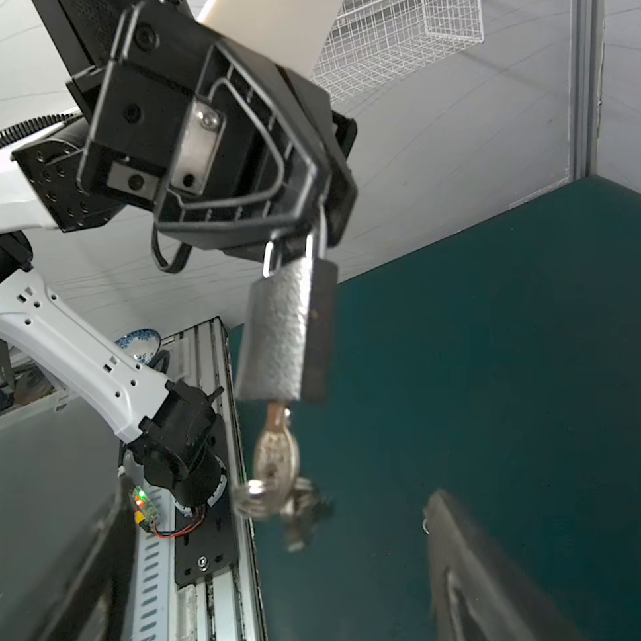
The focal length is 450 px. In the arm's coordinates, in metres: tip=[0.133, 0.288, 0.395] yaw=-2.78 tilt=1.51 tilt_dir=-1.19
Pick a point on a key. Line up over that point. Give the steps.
Key: pixel (276, 449)
Spot straight below the gripper: (276, 517)
Error right in the image: about 0.003 m
Error up in the image: about 0.008 m
Image right, in the arm's axes = (cos(yaw), sin(yaw)) = (cos(-2.78), sin(-2.78)) = (-0.935, -0.354)
Image up, in the arm's axes = (-sin(yaw), cos(yaw)) = (0.354, -0.935)
Move = error right * image right + error up * image up = 0.003 * (-0.935, -0.354) + 0.008 * (0.354, -0.935) = (0.000, -0.009) m
Target = tip + move = (0.133, 0.288) + (0.000, -0.009) = (0.133, 0.279) m
Distance to move = sqrt(0.000^2 + (-0.009)^2) = 0.009 m
Already lined up (within 0.02 m)? 0.009 < 0.02, so yes
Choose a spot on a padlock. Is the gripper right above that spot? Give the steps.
Padlock: pixel (287, 339)
Spot straight below the gripper: (276, 517)
Error right in the image: about 0.011 m
Error up in the image: about 0.018 m
Image right, in the arm's axes = (cos(yaw), sin(yaw)) = (cos(-2.78), sin(-2.78)) = (-0.935, -0.354)
Image up, in the arm's axes = (-sin(yaw), cos(yaw)) = (0.354, -0.935)
Move = error right * image right + error up * image up = 0.011 * (-0.935, -0.354) + 0.018 * (0.354, -0.935) = (-0.004, -0.021) m
Target = tip + move = (0.133, 0.288) + (-0.004, -0.021) = (0.129, 0.267) m
Distance to move = sqrt((-0.004)^2 + (-0.021)^2) = 0.021 m
Lined up (within 0.02 m)? 0.021 >= 0.02, so no
